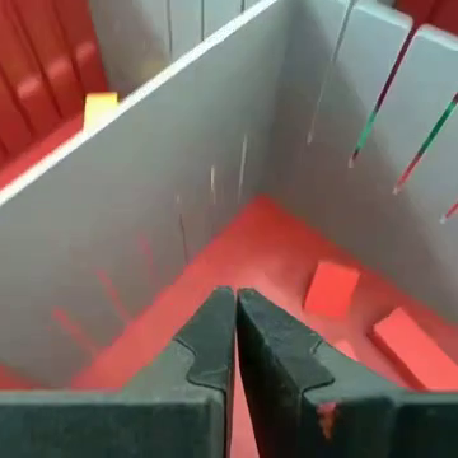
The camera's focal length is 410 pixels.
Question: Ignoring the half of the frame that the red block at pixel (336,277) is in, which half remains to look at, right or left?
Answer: Left

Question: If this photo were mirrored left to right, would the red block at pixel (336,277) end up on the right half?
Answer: No

